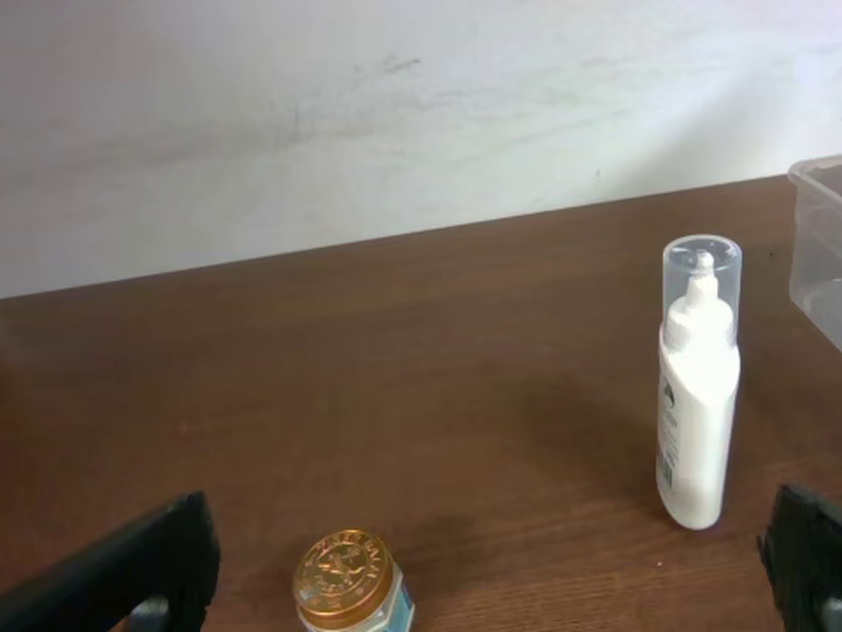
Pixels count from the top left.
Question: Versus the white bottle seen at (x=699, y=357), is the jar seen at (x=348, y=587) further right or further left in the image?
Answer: left

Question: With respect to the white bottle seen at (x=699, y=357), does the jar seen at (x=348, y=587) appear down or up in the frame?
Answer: down

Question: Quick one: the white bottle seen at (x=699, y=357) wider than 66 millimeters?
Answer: no

